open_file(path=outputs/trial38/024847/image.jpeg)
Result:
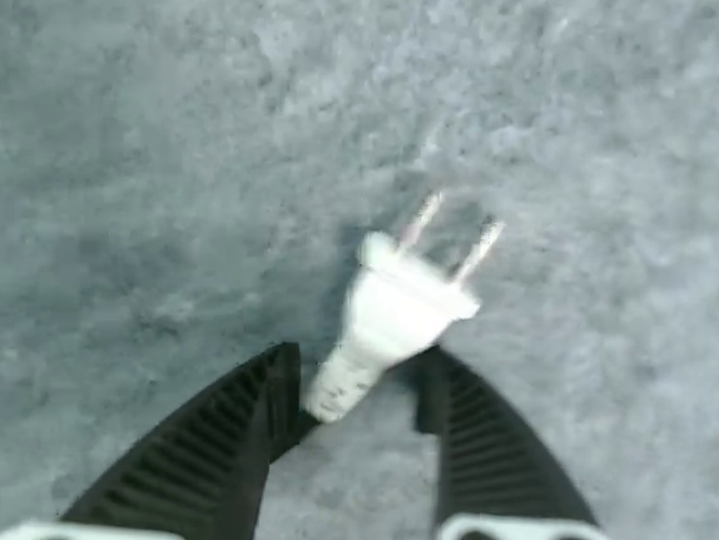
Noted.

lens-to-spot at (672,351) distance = 110 millimetres
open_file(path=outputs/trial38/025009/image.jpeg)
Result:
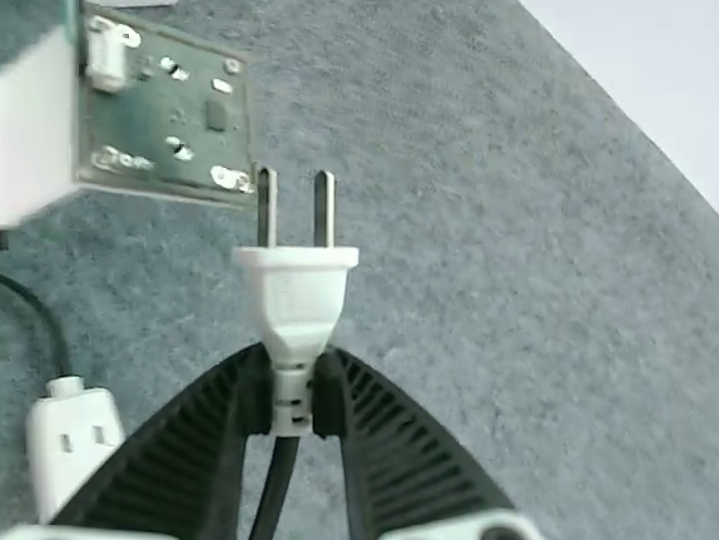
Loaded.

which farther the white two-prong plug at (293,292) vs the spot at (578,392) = the spot at (578,392)
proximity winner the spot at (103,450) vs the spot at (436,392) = the spot at (103,450)
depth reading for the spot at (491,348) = 340 millimetres
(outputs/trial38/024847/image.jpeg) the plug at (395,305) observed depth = 111 millimetres
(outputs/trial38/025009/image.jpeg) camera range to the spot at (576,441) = 331 millimetres
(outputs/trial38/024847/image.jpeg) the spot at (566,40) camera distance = 98 millimetres
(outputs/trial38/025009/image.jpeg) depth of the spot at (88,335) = 262 millimetres
